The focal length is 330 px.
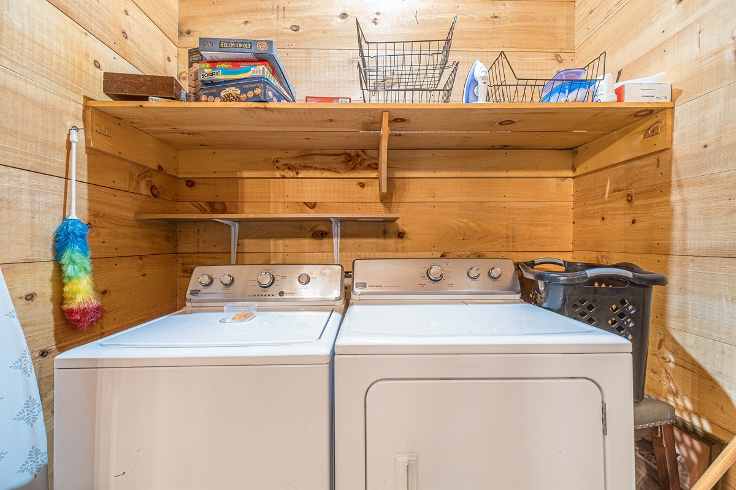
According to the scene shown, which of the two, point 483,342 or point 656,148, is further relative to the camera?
point 656,148

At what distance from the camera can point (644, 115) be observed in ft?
4.04

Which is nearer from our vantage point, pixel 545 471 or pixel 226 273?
pixel 545 471

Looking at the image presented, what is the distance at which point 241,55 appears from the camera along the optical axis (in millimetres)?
1218

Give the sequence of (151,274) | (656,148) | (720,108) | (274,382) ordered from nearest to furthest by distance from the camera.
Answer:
(274,382) < (720,108) < (656,148) < (151,274)

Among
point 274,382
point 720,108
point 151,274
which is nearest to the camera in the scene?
point 274,382

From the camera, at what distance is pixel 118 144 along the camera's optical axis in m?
1.28

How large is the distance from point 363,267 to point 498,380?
73cm

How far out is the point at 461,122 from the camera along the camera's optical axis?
4.49ft

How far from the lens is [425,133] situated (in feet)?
4.97

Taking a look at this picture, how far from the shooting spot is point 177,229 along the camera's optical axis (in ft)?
5.64

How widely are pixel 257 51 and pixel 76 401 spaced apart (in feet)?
3.89

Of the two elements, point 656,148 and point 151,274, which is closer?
point 656,148

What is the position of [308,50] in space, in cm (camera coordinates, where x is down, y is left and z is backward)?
(-99, 30, -170)

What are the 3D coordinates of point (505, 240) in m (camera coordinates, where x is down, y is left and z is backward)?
(-0.02, -0.70, -1.71)

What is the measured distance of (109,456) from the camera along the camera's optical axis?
0.78m

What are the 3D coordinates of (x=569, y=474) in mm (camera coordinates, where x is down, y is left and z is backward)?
(560, -491, -815)

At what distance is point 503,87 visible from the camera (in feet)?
5.60

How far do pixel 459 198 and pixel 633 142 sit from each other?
718 millimetres

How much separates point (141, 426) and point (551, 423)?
976 mm

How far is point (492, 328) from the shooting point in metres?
0.93

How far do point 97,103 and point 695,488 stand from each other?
7.02ft

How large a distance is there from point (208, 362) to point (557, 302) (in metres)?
1.10
